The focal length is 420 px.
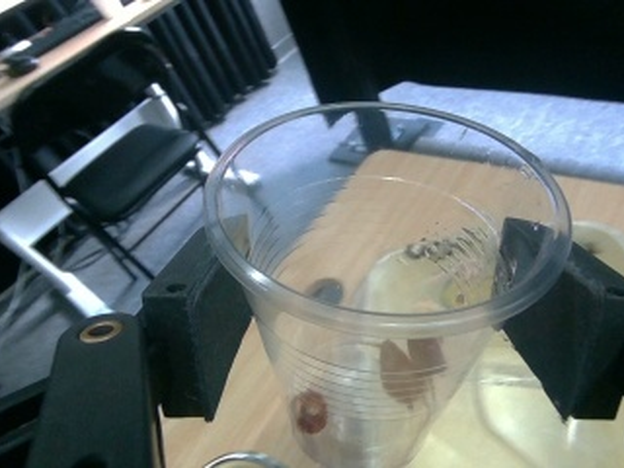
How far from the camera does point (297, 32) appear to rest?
1.319 m

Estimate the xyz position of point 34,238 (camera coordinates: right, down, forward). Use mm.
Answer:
(-997, 17, 1572)

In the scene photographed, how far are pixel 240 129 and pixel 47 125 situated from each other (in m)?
1.136

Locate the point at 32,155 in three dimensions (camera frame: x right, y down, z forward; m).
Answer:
(-0.679, -0.192, 1.063)

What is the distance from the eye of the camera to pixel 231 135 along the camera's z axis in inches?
84.41

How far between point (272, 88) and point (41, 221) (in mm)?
1312

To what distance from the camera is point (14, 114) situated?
1.007 m

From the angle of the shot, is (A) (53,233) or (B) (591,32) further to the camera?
(A) (53,233)

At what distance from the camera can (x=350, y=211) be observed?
0.133 meters

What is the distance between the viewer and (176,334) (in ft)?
0.246

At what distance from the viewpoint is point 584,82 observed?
116.4 centimetres

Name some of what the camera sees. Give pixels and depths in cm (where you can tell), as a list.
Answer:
- black folding chair (117, 166): 129.0 cm
- clear plastic cup (381, 293)

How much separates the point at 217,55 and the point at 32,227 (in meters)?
1.213

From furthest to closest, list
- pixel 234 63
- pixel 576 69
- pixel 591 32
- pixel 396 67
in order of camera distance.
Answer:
pixel 234 63 → pixel 396 67 → pixel 576 69 → pixel 591 32

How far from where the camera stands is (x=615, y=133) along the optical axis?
136.1 centimetres

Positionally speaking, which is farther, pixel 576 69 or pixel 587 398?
pixel 576 69

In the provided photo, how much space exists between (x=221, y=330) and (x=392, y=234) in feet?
0.230

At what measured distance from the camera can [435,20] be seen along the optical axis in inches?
52.20
